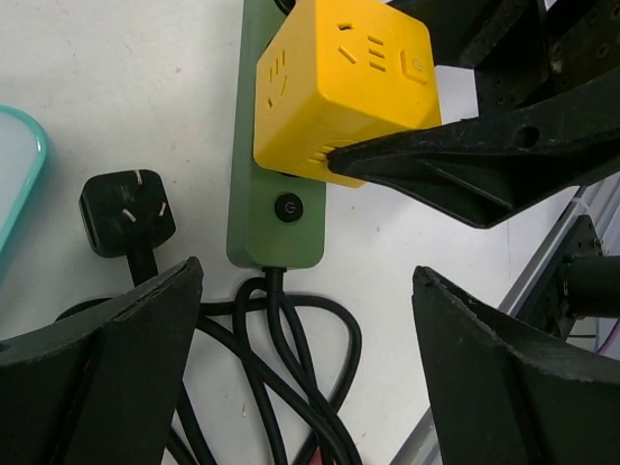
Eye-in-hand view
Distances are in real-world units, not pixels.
### How much is the distance from the spot at column 241, row 230 to the spot at column 307, row 397? Answer in a sentence.
The straight-line distance between the spot at column 241, row 230 and the spot at column 307, row 397 is 109mm.

### Does the spot at column 54, row 370 lie beyond 42mm of the camera?
yep

### How far away does the spot at column 165, row 78 sit from the point where this was shot? Answer in a sentence.
From the viewpoint of this photo, the spot at column 165, row 78 is 227mm away.

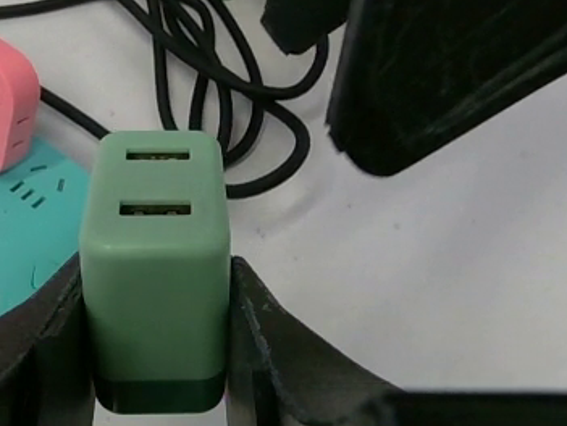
### How much is the distance from the spot at column 553, row 20 to the spot at column 352, row 323? Answer in a sentence.
The straight-line distance between the spot at column 553, row 20 and the spot at column 352, row 323 is 240mm.

### Does the spot at column 553, row 20 lie beyond 60mm of the camera?
yep

### How far away does the spot at column 331, row 41 sit from the point where this was shot? Answer in a sentence.
From the viewpoint of this photo, the spot at column 331, row 41 is 387mm away.

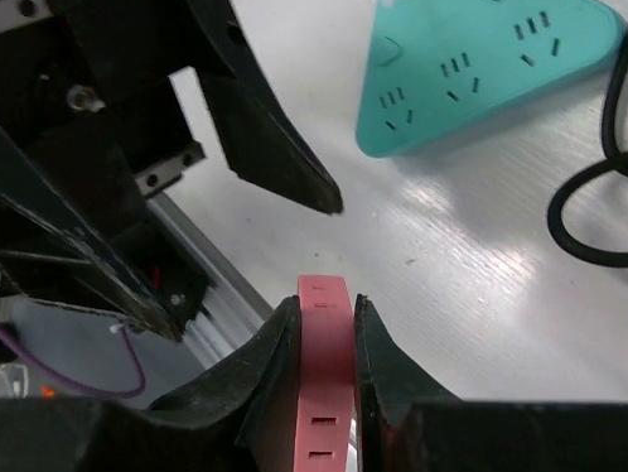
### How much is the distance from the spot at column 590, row 393 to the spot at column 223, row 141? Answer in a sentence.
The straight-line distance between the spot at column 590, row 393 and the spot at column 223, row 141 is 227mm.

### Does the spot at column 52, row 159 lie beyond 400mm of the camera?
nope

### How far away does the spot at column 590, row 393 sit from the point where this was shot? Answer in a sentence.
From the viewpoint of this photo, the spot at column 590, row 393 is 250mm away.

